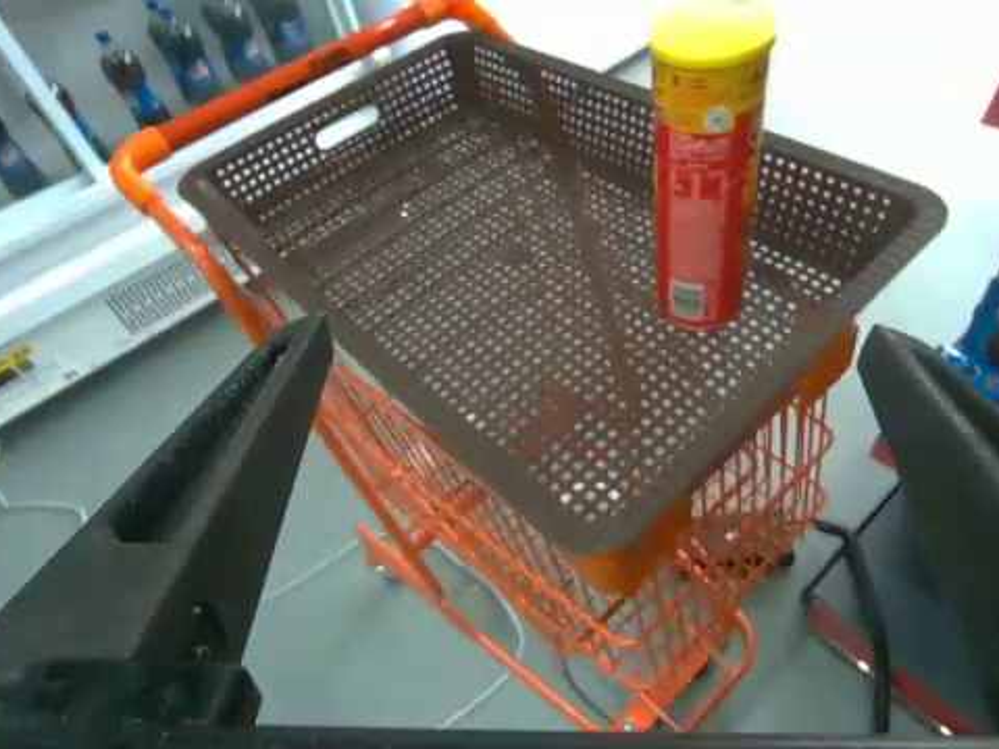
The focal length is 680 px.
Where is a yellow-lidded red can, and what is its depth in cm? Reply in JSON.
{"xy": [714, 34], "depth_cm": 37.4}
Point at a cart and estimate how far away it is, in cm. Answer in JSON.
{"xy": [662, 429], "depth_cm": 46.7}
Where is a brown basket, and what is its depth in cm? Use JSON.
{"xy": [450, 229], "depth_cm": 63.1}
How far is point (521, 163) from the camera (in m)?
0.665
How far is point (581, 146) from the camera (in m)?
0.639
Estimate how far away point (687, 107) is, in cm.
38.9
